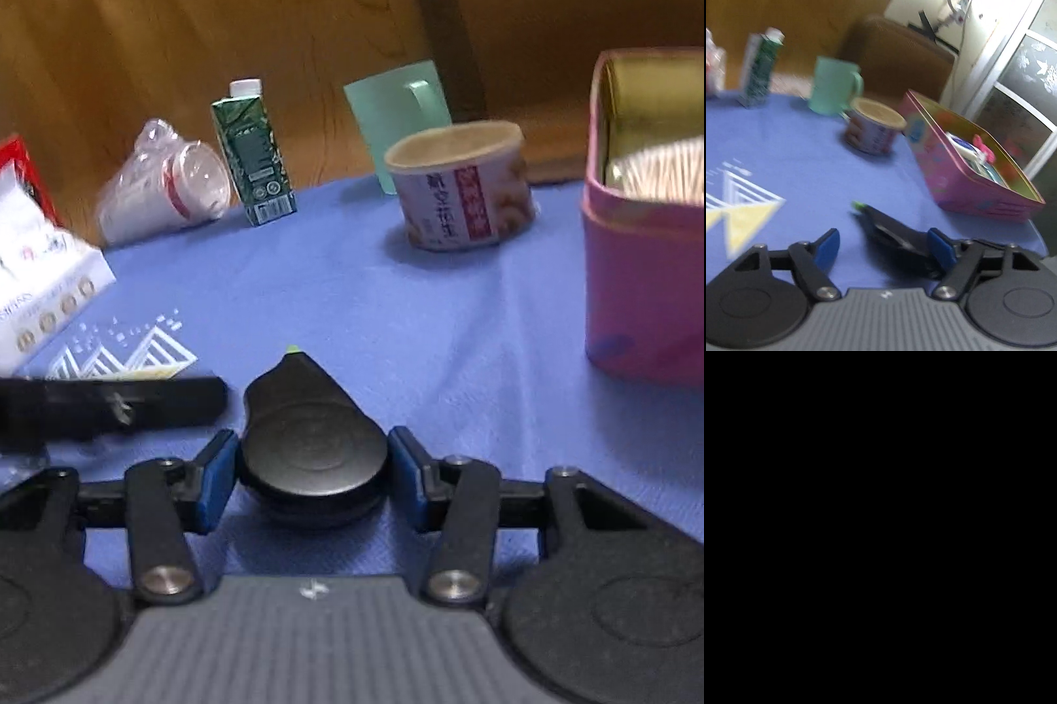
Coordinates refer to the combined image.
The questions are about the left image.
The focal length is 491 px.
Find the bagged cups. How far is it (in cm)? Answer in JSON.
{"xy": [166, 186], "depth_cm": 49.0}
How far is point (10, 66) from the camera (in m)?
0.539
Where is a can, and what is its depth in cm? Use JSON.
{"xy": [460, 186], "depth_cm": 24.8}
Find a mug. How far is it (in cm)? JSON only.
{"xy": [395, 101], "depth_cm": 34.5}
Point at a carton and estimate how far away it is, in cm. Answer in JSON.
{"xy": [253, 154], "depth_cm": 42.1}
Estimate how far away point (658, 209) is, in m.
0.113
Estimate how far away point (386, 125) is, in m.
0.363
